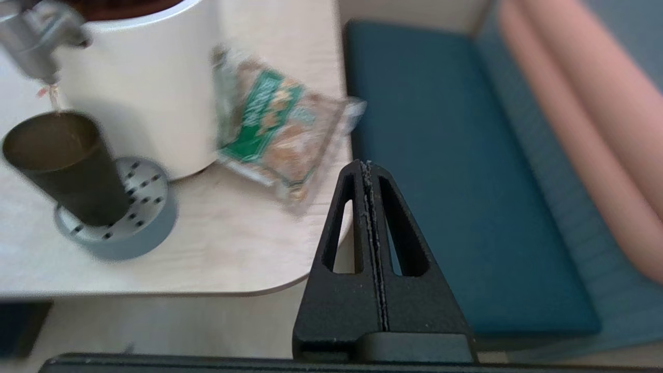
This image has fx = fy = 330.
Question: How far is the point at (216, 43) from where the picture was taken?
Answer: Approximately 372 millimetres.

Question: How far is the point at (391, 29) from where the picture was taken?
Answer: I'd say 1333 millimetres.

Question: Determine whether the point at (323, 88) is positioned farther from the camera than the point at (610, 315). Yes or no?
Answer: No.

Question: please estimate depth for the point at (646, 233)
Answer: Somewhere near 679 millimetres.

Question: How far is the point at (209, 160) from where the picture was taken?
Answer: It's 467 millimetres away.

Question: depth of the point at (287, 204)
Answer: Around 474 millimetres.

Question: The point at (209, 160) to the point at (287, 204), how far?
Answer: ~127 millimetres

